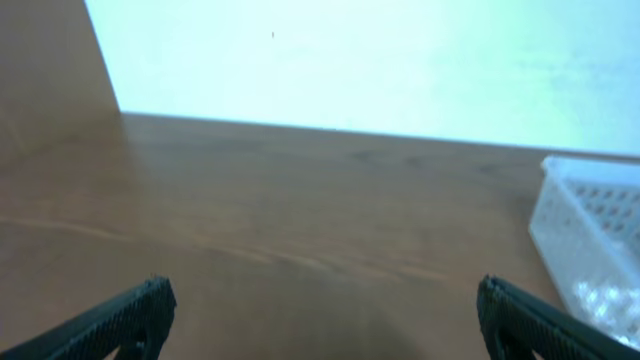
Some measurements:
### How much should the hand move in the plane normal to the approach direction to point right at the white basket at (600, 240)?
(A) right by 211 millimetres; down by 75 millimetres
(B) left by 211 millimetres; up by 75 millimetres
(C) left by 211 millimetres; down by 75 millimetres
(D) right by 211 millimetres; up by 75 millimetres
A

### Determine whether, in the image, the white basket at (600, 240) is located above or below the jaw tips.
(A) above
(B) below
A

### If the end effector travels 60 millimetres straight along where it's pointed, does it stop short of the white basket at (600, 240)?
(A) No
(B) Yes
B

